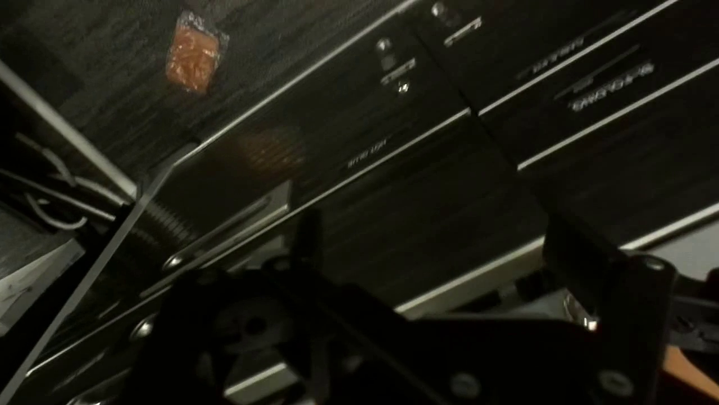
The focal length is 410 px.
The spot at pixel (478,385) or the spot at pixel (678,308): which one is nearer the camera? The spot at pixel (478,385).
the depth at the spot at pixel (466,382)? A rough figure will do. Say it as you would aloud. Seven centimetres.
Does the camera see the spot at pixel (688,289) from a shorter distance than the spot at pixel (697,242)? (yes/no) Yes.
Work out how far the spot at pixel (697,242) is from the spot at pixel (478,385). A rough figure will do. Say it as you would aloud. Sixteen centimetres.
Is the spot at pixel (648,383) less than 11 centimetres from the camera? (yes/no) Yes.
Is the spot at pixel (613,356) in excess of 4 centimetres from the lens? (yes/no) Yes.
